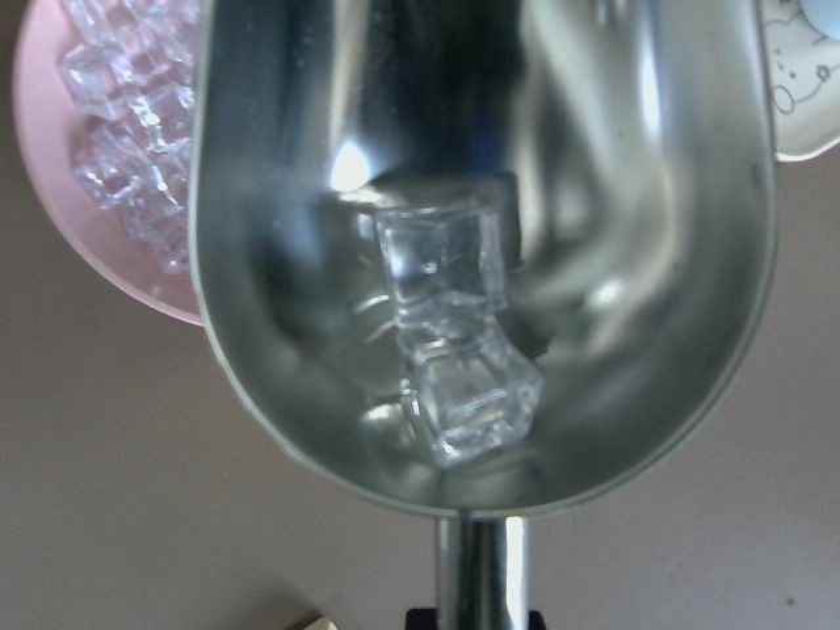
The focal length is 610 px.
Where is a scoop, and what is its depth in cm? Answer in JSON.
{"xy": [608, 121], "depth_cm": 18.8}
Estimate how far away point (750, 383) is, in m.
0.351
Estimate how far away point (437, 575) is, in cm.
11.8
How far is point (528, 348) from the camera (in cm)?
17.4
